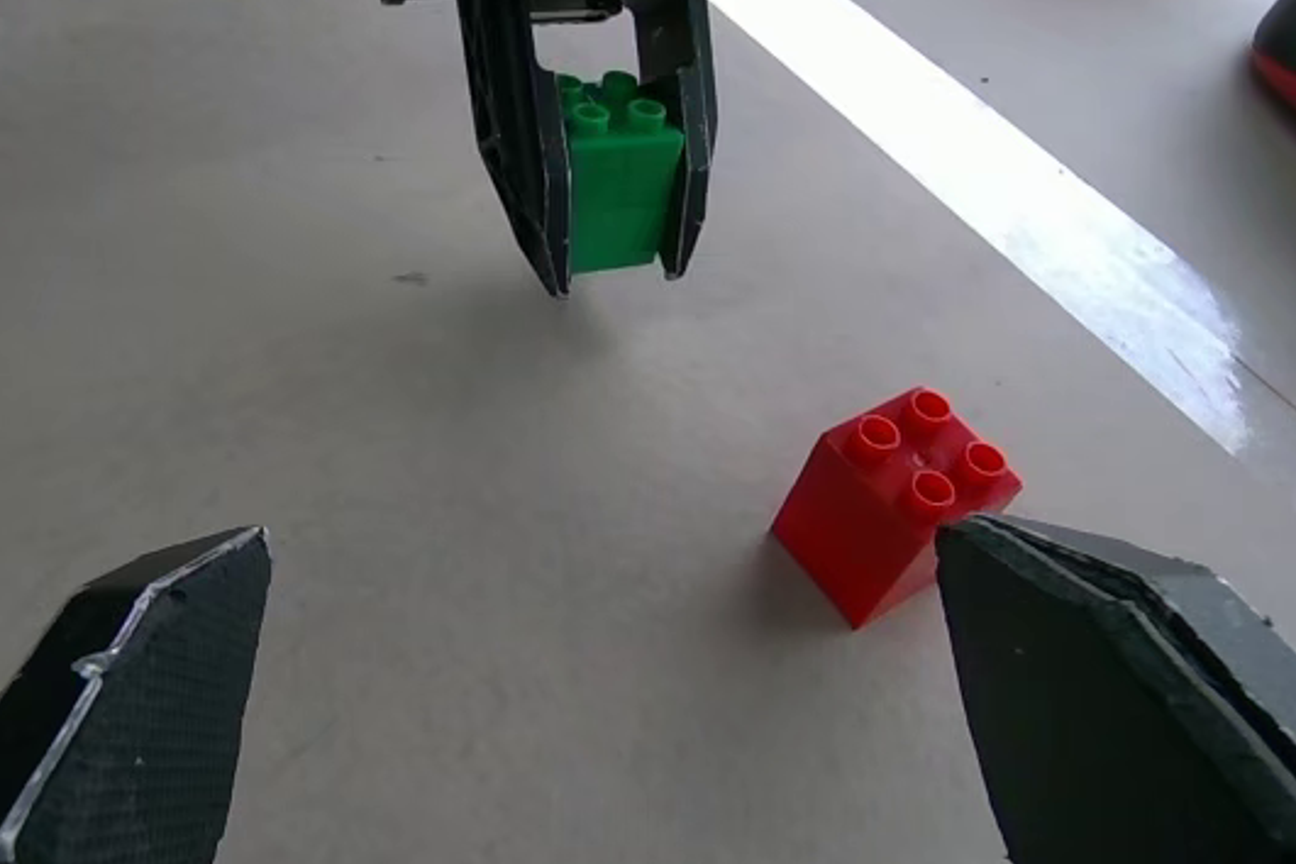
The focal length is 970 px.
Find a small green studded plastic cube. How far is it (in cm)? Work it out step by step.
Pixel: (623, 142)
Opposite edges: (618, 71), (631, 263)
Apparent span = sqrt((631 - 618)^2 + (263 - 71)^2) = 192 px
True span: about 4.7 cm
Depth = focal length * true span / apparent span = 970 * 4.7 / 192 = 23.7 cm
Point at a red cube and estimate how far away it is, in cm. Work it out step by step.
Pixel: (906, 469)
Opposite edges: (811, 574), (963, 422)
Apparent span = sqrt((963 - 811)^2 + (574 - 422)^2) = 215 px
True span: about 4.4 cm
Depth = focal length * true span / apparent span = 970 * 4.4 / 215 = 19.9 cm
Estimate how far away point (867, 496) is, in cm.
18.7
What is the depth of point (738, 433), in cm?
23.4
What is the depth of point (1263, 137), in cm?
34.0
